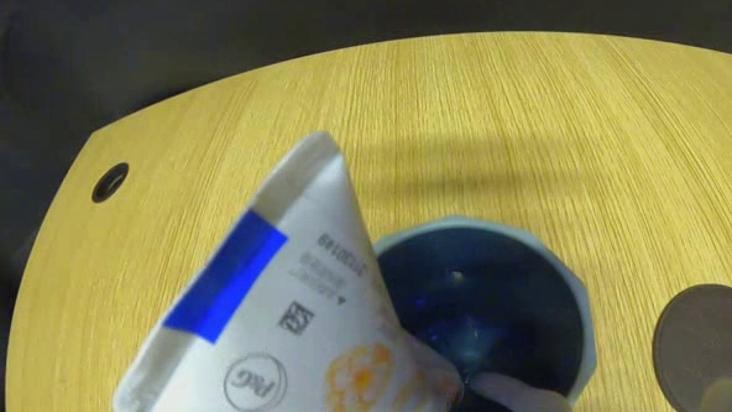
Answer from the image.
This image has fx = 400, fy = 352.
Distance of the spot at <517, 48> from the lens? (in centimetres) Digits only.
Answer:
38.5
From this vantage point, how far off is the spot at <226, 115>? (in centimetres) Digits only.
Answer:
43.7
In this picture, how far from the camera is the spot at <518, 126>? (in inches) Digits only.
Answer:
12.7
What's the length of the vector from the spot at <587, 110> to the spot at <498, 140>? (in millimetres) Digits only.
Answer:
98
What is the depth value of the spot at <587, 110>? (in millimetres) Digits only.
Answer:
318
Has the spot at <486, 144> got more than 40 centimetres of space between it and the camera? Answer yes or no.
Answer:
No
